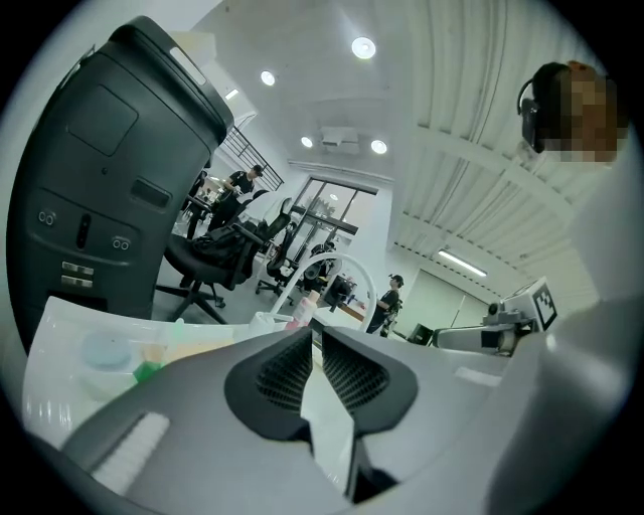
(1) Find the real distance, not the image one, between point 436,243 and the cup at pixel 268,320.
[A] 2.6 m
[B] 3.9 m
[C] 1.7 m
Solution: B
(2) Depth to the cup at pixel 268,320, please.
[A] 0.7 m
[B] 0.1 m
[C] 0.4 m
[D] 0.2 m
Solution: C
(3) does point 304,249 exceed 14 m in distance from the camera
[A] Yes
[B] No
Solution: B
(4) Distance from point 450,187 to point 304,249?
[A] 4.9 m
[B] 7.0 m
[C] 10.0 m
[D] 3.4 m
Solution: A
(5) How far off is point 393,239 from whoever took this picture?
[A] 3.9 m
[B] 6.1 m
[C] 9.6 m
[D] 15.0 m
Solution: A
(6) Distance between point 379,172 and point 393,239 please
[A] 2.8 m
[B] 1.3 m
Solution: A
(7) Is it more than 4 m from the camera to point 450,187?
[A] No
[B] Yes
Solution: A
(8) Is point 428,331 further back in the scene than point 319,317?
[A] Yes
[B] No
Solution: A
